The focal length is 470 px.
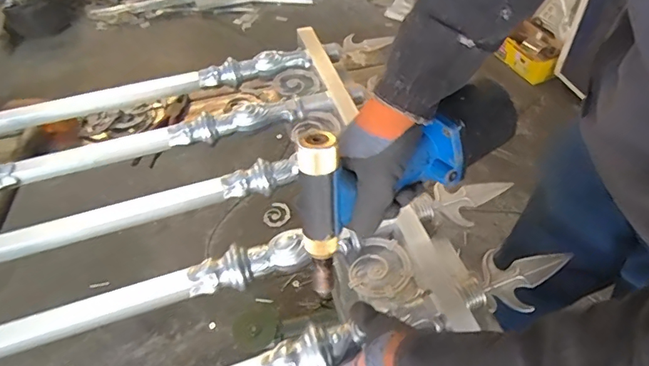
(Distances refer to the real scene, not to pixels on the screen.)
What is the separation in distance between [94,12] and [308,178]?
2252 millimetres

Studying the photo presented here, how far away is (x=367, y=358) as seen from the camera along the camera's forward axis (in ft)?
1.50

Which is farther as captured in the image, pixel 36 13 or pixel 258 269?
pixel 36 13

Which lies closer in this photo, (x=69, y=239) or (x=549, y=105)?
(x=69, y=239)

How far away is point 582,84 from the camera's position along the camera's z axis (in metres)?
1.70

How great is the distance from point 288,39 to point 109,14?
33.14 inches

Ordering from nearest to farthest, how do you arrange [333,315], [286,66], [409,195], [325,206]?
[325,206] < [409,195] < [286,66] < [333,315]

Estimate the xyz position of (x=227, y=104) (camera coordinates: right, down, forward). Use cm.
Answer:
(-19.0, -15.6, 93.0)

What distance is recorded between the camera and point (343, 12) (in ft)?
7.40

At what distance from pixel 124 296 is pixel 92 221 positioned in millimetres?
130

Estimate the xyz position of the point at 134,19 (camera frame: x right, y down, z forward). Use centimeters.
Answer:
(-89.0, -77.1, 222.1)

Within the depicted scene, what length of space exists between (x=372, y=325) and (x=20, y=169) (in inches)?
22.30

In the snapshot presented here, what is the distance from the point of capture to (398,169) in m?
0.41

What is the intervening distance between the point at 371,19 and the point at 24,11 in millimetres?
1503

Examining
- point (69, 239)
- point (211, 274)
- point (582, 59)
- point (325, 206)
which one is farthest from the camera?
point (582, 59)

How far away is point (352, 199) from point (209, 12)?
6.769 ft

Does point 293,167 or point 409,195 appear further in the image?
point 293,167

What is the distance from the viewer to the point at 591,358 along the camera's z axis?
287 mm

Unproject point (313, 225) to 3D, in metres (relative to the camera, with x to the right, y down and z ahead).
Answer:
(-0.009, 0.037, 0.419)

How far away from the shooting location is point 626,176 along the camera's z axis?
0.47 meters

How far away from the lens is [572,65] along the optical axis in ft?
5.61

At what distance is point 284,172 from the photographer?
0.70 metres

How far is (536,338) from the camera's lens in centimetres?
33.0
